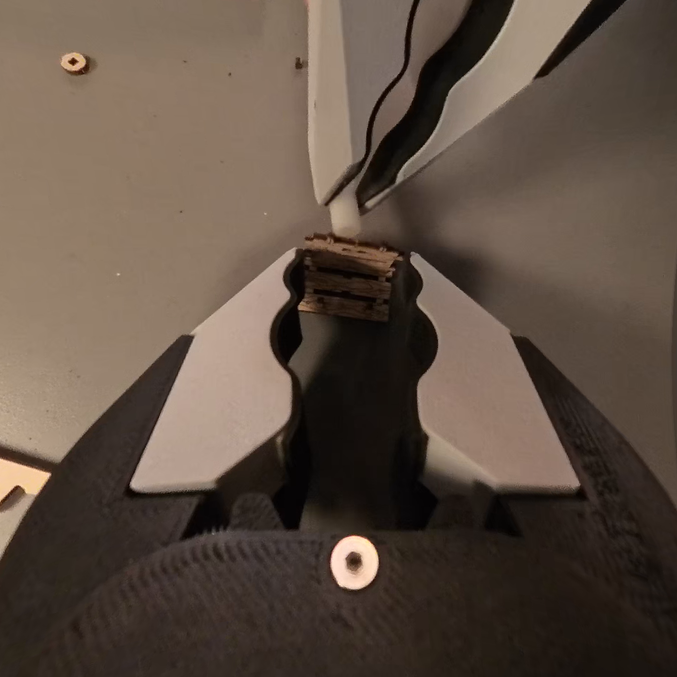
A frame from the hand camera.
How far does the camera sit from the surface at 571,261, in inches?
Looks like 7 in.
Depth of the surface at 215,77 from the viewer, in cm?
The surface at 215,77 sits about 16 cm away.
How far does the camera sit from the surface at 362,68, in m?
The surface at 362,68 sits about 0.09 m away.
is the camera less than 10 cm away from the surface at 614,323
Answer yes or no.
No.
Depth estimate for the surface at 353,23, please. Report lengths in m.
Estimated at 0.08 m.
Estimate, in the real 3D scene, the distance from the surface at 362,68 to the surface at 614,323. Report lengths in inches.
6 in
